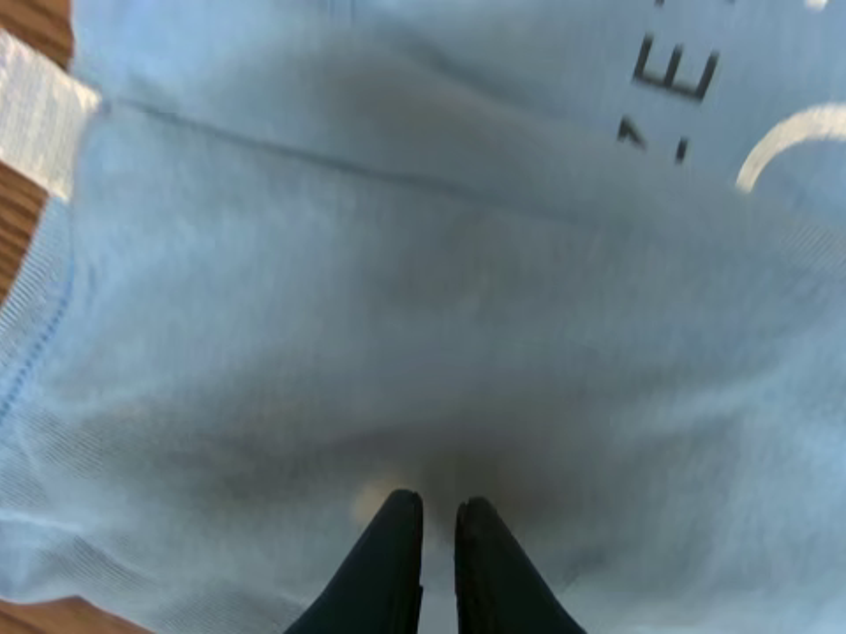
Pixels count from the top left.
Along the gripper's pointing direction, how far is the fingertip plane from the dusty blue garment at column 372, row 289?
Approx. 3.8 cm.
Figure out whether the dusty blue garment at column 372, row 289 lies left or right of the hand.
For the dusty blue garment at column 372, row 289, it's left.
